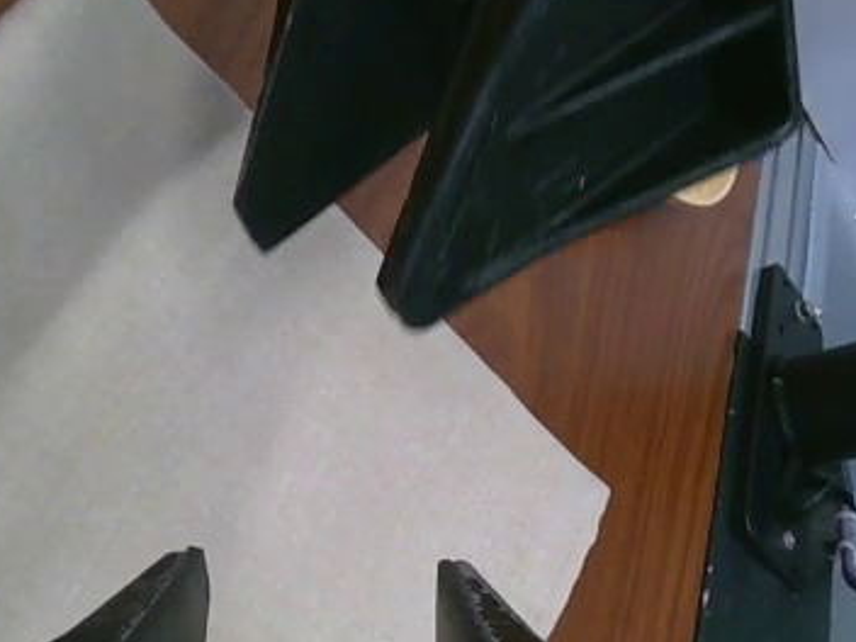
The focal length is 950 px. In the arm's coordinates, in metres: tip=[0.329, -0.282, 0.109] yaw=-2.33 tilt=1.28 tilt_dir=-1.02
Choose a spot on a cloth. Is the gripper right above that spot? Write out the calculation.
Cloth: at (18, 370)
Going straight down, the gripper lands at: (51, 632)
Error right in the picture ≈ -0.015 m
Error up in the picture ≈ 0.060 m
Picture right, in the arm's axes = (cos(yaw), sin(yaw)) = (cos(-2.33), sin(-2.33)) = (-0.688, -0.725)
Picture up, in the arm's axes = (-sin(yaw), cos(yaw)) = (0.725, -0.688)
Move = error right · picture right + error up · picture up = -0.015 · (-0.688, -0.725) + 0.060 · (0.725, -0.688) = (0.054, -0.030) m
New position = tip + move = (0.329, -0.282) + (0.054, -0.030) = (0.383, -0.312) m
Distance to move = √(0.054² + (-0.030)²) = 0.062 m
Lined up (within 0.02 m)? 0.062 ≥ 0.02, so no
